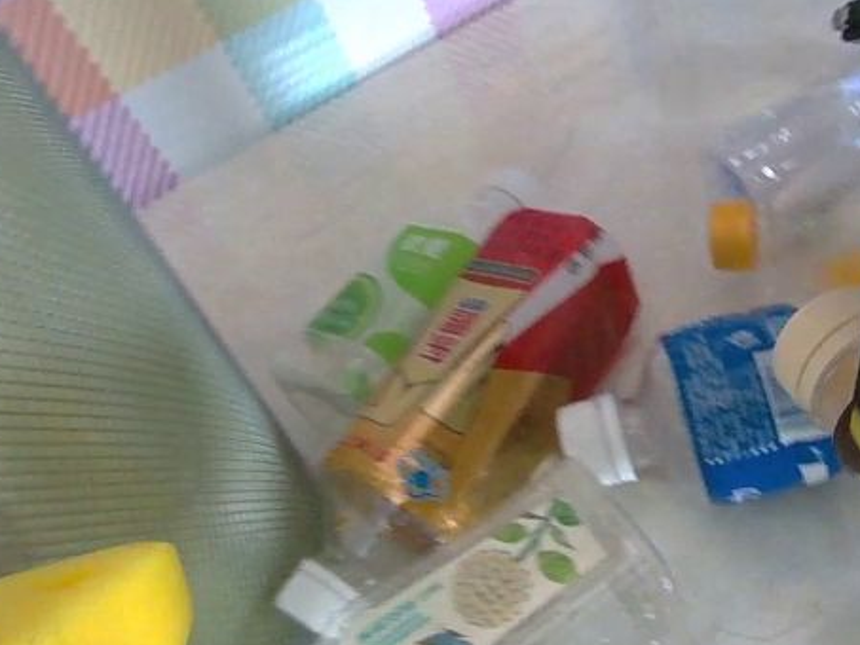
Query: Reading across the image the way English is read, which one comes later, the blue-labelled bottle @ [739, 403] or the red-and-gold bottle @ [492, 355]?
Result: the blue-labelled bottle
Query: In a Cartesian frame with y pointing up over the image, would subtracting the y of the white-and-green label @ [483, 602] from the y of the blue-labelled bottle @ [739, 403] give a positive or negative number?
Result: positive
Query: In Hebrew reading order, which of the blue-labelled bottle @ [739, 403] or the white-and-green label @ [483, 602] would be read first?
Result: the blue-labelled bottle
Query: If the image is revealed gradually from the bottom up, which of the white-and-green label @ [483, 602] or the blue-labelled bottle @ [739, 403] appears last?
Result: the blue-labelled bottle
